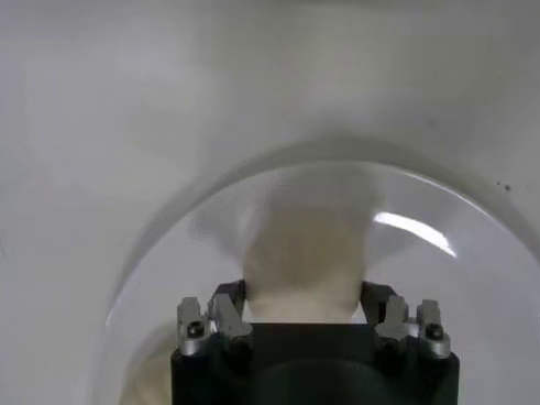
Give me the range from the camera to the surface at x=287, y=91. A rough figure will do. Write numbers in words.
Twenty-six centimetres.

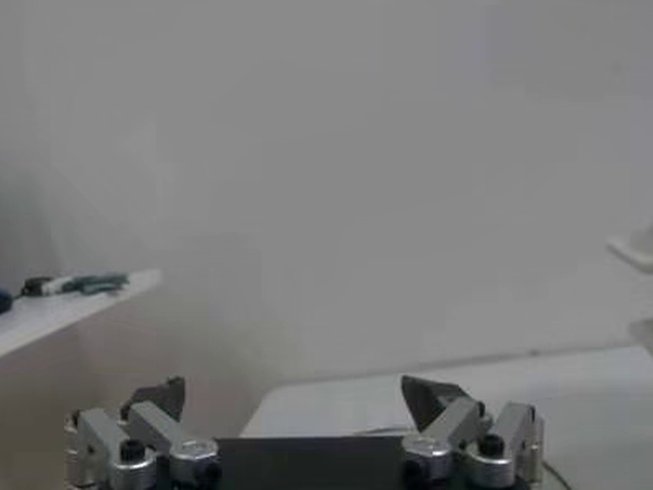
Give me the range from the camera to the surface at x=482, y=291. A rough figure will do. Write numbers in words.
Seventy centimetres.

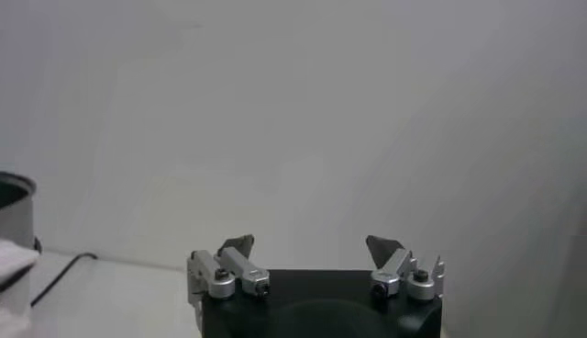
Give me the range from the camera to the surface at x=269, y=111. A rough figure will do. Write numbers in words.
Fifty-one centimetres.

